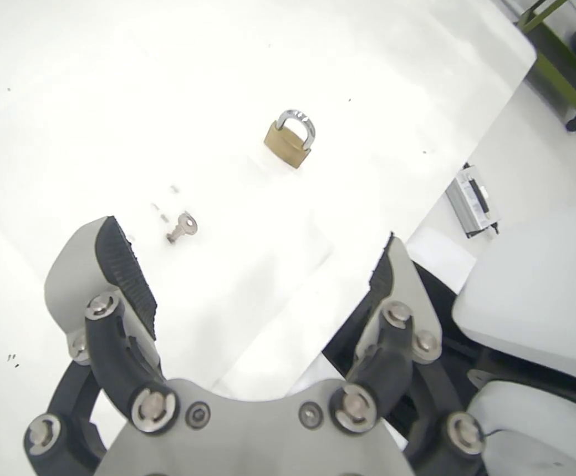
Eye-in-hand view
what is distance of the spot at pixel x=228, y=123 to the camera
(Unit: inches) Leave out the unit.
10.3

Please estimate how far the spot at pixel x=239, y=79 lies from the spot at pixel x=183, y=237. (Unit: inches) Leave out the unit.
7.1

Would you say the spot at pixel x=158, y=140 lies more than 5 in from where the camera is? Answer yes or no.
yes

